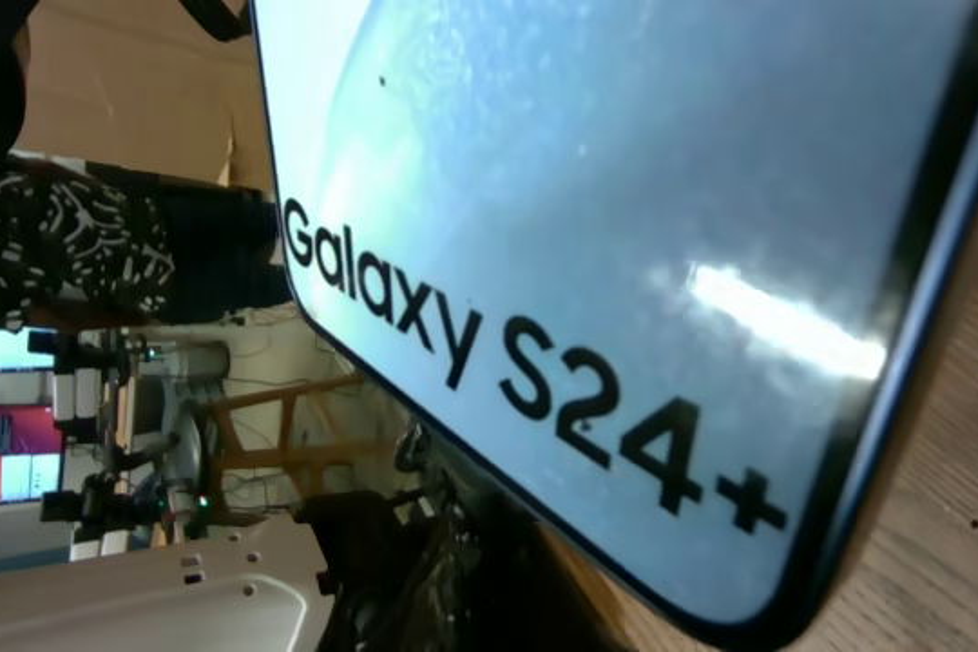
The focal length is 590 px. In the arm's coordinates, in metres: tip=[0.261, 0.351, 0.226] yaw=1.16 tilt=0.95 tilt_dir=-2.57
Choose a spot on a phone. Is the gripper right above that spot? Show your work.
Phone: pixel (640, 205)
Going straight down, the gripper lands at: (926, 423)
Error right in the image: about 0.050 m (measured in the arm's xy plane; from this camera angle, the point appears left of the landing spot)
Error up in the image: about 0.039 m
Image right, in the arm's axes = (cos(yaw), sin(yaw)) = (cos(1.16), sin(1.16)) = (0.399, 0.917)
Image up, in the arm's axes = (-sin(yaw), cos(yaw)) = (-0.917, 0.399)
Move = error right * image right + error up * image up = 0.050 * (0.399, 0.917) + 0.039 * (-0.917, 0.399) = (-0.016, 0.061) m
New position = tip + move = (0.261, 0.351) + (-0.016, 0.061) = (0.245, 0.412) m
Length of the move = sqrt((-0.016)^2 + 0.061^2) = 0.063 m
Lined up (within 0.02 m)? 0.063 >= 0.02, so no
